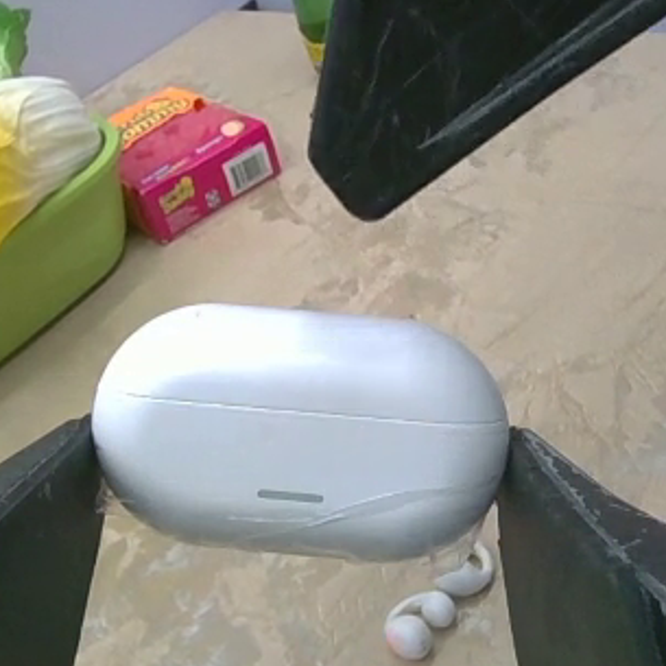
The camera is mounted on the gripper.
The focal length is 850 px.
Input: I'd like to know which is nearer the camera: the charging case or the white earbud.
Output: the charging case
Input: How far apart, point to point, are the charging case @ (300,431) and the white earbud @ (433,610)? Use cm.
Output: about 21cm
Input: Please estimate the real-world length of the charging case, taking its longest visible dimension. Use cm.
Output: about 6cm
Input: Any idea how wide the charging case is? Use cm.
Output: about 4cm
